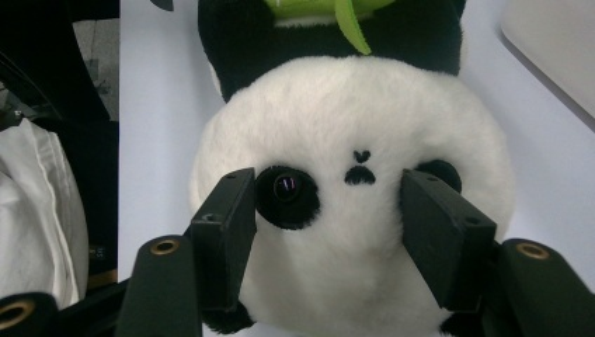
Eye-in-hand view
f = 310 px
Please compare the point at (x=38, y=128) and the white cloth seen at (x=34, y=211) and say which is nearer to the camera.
Should be the white cloth seen at (x=34, y=211).
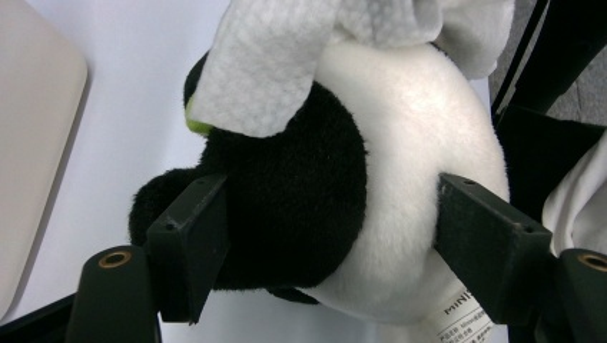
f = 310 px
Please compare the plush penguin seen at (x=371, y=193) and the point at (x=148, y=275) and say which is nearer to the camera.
Should be the point at (x=148, y=275).
